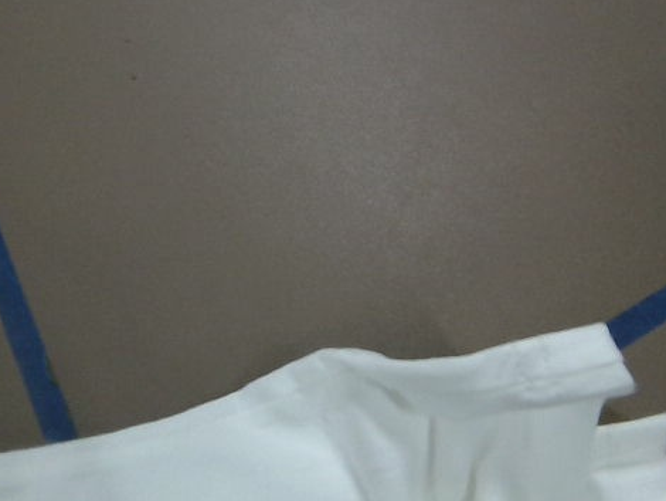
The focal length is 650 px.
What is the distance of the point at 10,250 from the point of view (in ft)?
0.802

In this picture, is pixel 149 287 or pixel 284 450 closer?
pixel 284 450

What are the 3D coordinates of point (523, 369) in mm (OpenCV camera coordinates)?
(57, 36, 195)

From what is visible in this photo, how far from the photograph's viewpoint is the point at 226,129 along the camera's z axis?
259 millimetres

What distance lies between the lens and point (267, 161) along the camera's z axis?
252 millimetres

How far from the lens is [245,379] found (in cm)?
21.8

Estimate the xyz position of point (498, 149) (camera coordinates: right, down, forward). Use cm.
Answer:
(6.3, -3.8, 24.5)

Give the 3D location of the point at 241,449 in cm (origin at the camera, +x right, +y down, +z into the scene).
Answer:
(-2.8, 6.1, 20.6)

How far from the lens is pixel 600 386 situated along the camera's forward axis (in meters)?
0.195

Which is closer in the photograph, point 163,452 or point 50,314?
point 163,452

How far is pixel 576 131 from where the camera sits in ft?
0.807

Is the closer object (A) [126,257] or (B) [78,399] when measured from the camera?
(B) [78,399]

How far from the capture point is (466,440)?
198mm

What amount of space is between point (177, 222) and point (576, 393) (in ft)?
0.488

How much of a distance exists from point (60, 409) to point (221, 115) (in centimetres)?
12.2

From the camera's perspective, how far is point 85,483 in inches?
8.14

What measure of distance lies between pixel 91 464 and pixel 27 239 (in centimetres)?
8.8

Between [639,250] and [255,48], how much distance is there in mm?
171

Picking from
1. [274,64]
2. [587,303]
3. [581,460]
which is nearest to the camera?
[581,460]

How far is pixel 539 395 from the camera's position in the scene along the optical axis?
0.194 m

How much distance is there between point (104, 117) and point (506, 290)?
0.171m

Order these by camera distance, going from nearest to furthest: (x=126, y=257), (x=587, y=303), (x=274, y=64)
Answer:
(x=587, y=303) → (x=126, y=257) → (x=274, y=64)

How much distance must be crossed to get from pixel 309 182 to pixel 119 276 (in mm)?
76
